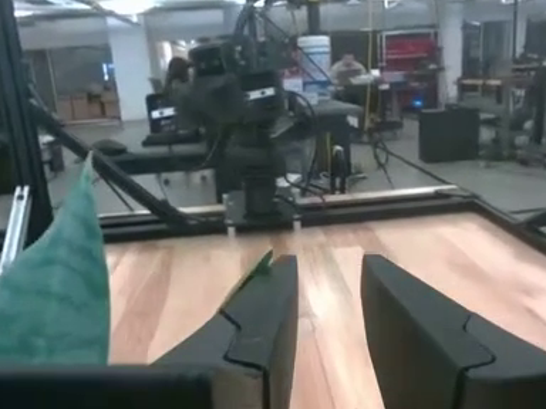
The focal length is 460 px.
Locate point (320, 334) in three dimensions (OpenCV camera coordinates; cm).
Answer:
(4.8, 13.0, 46.4)

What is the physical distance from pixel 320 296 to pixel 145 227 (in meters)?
0.368

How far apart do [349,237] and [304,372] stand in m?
0.334

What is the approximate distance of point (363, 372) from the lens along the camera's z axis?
40.1 centimetres

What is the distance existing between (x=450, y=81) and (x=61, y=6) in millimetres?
3981

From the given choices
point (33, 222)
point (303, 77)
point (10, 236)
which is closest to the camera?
point (10, 236)

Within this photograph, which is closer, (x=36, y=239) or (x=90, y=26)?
(x=36, y=239)

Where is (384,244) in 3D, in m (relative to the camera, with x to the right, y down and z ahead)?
(0.164, 0.059, 0.672)

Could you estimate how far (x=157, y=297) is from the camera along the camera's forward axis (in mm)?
566

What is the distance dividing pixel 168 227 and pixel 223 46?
32.1cm

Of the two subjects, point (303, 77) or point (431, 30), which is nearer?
point (303, 77)

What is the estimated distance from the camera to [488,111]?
465.7 centimetres

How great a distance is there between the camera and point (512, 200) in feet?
11.321

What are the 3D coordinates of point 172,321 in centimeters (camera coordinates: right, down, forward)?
(-10.9, 12.7, 50.8)

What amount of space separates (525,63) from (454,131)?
3.058 feet

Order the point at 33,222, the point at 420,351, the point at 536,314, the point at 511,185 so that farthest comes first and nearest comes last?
the point at 511,185 → the point at 33,222 → the point at 536,314 → the point at 420,351

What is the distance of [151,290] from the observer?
58.9cm

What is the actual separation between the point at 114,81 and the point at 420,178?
10.212 feet

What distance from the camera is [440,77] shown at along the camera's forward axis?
4.776m

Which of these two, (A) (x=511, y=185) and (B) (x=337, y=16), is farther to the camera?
(B) (x=337, y=16)

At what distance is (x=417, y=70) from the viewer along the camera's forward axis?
4749 millimetres

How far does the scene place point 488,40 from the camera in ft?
15.394

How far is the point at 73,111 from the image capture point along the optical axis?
15.077 feet
